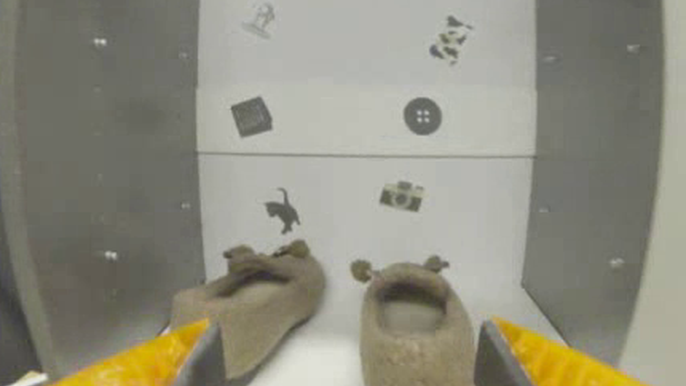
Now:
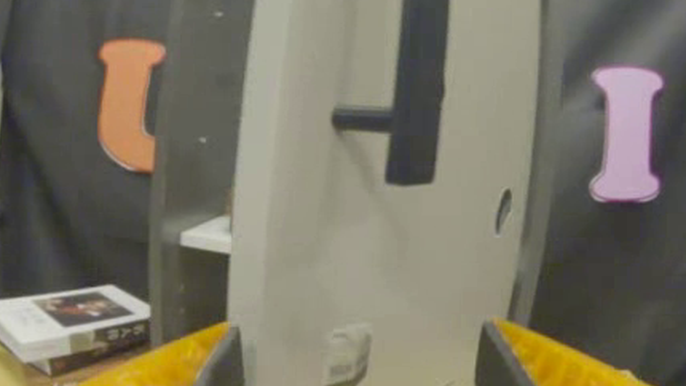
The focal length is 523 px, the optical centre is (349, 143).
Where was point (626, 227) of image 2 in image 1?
hidden
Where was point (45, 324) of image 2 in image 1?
out of view
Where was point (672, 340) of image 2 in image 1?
out of view
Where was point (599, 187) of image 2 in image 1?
hidden
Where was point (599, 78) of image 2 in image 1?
hidden
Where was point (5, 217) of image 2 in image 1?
out of view
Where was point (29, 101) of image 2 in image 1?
out of view
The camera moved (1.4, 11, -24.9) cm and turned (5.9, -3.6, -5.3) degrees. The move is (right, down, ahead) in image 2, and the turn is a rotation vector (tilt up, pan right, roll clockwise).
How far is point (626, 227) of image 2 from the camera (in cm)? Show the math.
In image 1: hidden, so can't triangulate
Depth ~ 97.7 cm
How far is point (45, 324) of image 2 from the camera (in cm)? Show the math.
In image 1: out of view, so can't triangulate
Depth ~ 59.3 cm
